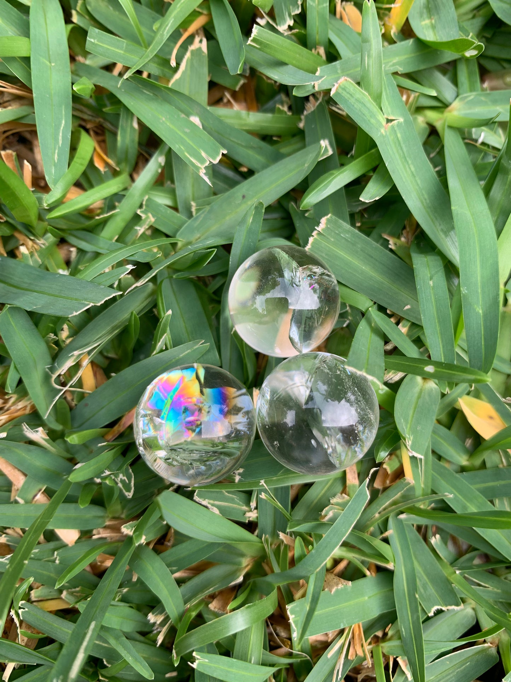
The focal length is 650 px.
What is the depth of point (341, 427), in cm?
11.1
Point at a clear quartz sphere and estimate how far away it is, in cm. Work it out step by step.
Location: (317, 414)
Endpoints: (264, 380), (368, 447)
Span in pixels = sqrt((368 - 264)**2 + (447 - 380)**2) = 124 px
Physical span ~ 2.2 cm
Distance = focal length * physical span / span in pixels = 650 * 2.2 / 124 = 11.5 cm
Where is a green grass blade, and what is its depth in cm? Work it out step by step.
Location: (473, 256)
Endpoints: (455, 131), (488, 370)
Span in pixels = sqrt((488 - 455)**2 + (370 - 131)**2) = 241 px
Physical span ~ 4.6 cm
Distance = focal length * physical span / span in pixels = 650 * 4.6 / 241 = 12.4 cm
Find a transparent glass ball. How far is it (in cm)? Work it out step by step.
Location: (195, 424)
Endpoints: (146, 461), (244, 387)
Span in pixels = sqrt((244 - 146)**2 + (461 - 387)**2) = 123 px
Physical span ~ 2.2 cm
Distance = focal length * physical span / span in pixels = 650 * 2.2 / 123 = 11.6 cm
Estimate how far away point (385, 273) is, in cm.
13.3
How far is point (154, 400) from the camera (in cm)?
11.7
